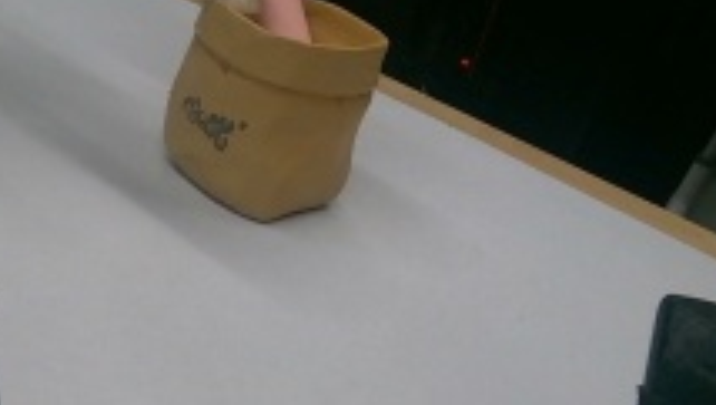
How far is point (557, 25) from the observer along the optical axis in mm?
1851

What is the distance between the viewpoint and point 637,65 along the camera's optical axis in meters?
1.70

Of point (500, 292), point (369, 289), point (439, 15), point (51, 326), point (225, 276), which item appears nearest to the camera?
point (51, 326)

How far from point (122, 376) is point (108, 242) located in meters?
0.07

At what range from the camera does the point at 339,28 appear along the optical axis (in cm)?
32.6

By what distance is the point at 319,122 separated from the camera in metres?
0.29

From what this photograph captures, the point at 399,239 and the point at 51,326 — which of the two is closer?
the point at 51,326

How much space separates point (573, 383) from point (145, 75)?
11.23 inches

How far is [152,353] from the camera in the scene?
21.2 centimetres

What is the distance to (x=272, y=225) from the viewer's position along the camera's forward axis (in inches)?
11.93

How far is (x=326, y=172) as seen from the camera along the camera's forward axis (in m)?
0.31

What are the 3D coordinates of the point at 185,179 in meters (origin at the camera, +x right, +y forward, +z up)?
(-0.076, 0.317, 0.010)

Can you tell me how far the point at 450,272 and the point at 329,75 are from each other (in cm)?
9.6

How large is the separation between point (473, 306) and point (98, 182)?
16.0cm

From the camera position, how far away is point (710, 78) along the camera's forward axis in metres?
1.59

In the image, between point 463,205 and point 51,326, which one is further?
point 463,205

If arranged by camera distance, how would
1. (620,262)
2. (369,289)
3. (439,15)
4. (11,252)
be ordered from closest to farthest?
(11,252), (369,289), (620,262), (439,15)

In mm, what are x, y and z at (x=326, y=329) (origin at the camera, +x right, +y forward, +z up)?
(-11, 249, -44)

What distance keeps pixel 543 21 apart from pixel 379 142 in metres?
1.57

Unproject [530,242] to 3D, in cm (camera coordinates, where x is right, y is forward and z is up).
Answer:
(8.0, 35.9, -2.0)

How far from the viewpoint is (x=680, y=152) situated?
5.415ft

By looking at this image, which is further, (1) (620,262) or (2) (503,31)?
(2) (503,31)

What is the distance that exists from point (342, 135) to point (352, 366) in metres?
0.10
